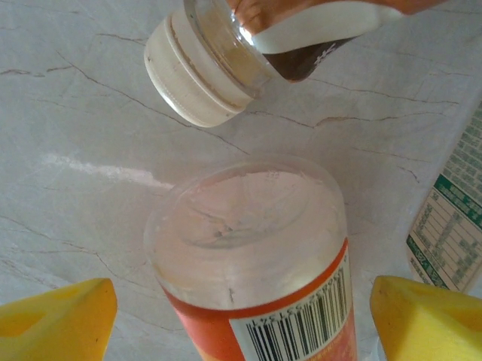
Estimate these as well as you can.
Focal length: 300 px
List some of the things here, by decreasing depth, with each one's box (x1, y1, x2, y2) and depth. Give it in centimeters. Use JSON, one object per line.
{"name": "white green carton", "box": [407, 102, 482, 292], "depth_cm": 9.0}
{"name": "clear plastic bottle", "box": [145, 0, 444, 127], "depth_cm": 7.2}

